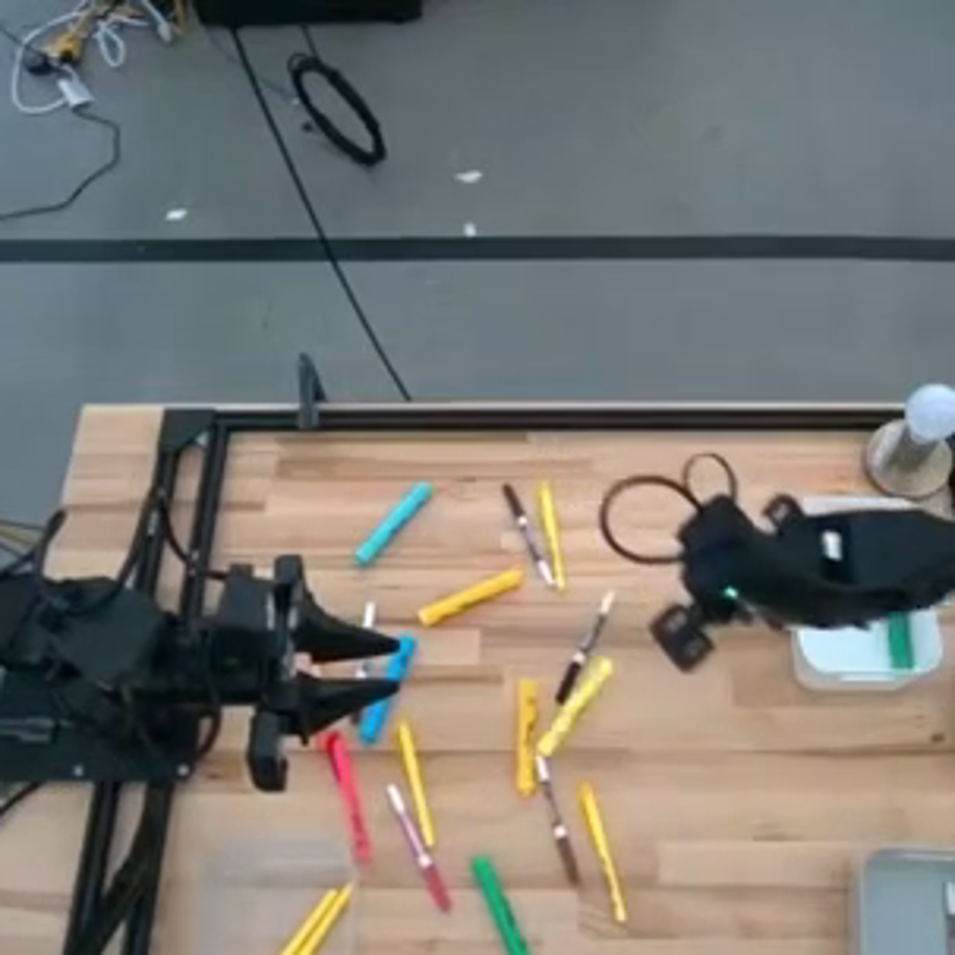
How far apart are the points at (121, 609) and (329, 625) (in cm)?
15.1
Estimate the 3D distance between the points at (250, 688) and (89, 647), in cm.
11.6
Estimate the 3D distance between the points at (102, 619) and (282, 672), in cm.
13.7
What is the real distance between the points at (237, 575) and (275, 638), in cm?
7.7
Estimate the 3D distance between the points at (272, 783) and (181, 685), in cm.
9.8
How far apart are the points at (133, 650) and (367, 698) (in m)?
0.161
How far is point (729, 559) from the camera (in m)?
0.736
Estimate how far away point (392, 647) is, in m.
0.754
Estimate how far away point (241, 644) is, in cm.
67.0
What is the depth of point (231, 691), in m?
0.706
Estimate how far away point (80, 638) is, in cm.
62.4
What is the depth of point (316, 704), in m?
0.718
